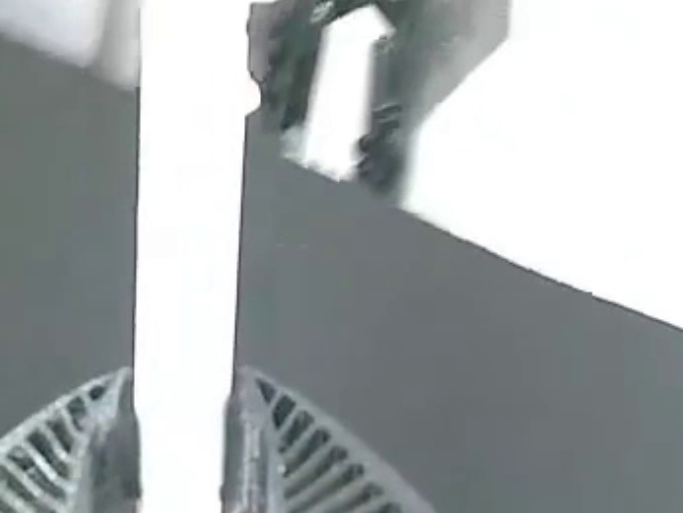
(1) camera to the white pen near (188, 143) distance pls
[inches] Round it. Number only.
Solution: 5
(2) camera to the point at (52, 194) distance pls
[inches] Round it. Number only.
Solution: 15
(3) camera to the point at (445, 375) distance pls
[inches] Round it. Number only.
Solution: 17
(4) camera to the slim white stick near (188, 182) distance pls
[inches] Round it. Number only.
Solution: 5
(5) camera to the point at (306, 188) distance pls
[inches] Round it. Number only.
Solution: 17
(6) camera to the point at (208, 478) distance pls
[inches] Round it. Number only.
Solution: 5
